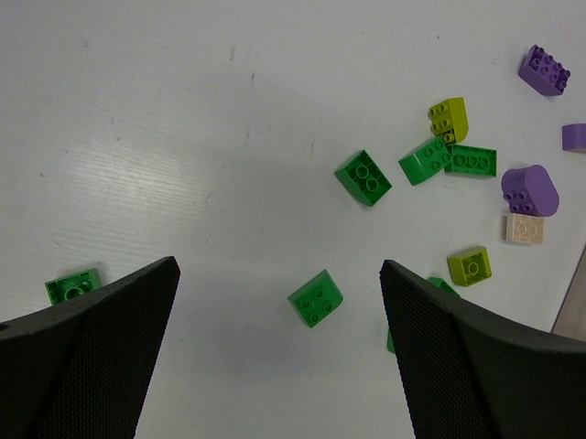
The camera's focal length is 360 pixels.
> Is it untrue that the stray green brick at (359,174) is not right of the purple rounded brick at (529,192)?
no
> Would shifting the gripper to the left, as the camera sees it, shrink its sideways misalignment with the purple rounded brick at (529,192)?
no
